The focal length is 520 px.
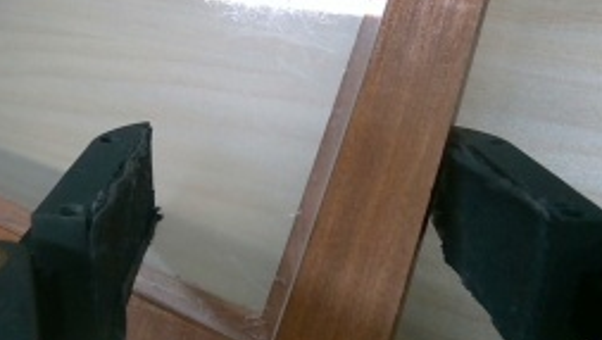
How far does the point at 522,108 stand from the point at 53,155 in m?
0.159

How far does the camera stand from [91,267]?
0.068 m

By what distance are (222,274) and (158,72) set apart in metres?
0.082

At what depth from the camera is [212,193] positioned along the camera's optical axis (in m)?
0.166

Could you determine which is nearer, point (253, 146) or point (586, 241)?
point (586, 241)

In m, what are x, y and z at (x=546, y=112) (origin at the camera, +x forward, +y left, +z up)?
(0.152, -0.069, 0.017)

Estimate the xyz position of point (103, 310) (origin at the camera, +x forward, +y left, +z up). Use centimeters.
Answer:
(7.1, 2.7, -1.9)

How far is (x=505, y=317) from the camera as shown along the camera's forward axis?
77 mm

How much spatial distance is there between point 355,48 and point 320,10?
0.022m

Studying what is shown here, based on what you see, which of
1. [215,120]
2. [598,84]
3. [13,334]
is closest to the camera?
[13,334]

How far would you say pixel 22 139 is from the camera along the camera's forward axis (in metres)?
0.192

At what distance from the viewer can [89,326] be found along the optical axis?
69 mm

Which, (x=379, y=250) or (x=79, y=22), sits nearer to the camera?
(x=379, y=250)

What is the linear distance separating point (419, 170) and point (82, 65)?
0.163 metres

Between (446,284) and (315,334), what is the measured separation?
0.070m

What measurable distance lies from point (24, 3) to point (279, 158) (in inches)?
5.90

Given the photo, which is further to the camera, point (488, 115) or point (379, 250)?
point (488, 115)

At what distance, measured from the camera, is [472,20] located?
3.46 inches

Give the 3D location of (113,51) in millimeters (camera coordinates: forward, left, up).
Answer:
(198, 75, 48)

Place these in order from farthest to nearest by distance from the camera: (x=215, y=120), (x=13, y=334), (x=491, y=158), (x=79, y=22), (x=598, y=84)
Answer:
1. (x=79, y=22)
2. (x=215, y=120)
3. (x=598, y=84)
4. (x=491, y=158)
5. (x=13, y=334)

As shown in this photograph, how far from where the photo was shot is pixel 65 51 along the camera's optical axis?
20.4cm

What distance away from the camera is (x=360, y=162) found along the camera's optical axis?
0.281 ft

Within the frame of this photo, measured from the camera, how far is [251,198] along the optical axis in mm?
162
